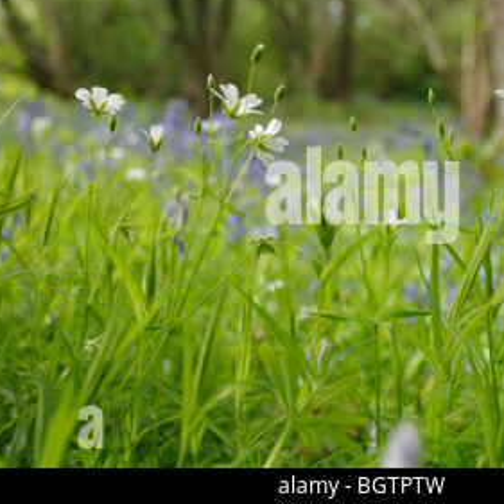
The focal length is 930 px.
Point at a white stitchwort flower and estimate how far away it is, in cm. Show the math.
Location: (101, 101)
Endpoints: (74, 94), (122, 104)
Size in pixels = sqrt((122 - 74)^2 + (104 - 94)^2) = 49 px
Actual size ≈ 2.2 cm
Distance = focal length * actual size / size in pixels = 930 * 2.2 / 49 = 41.8 cm
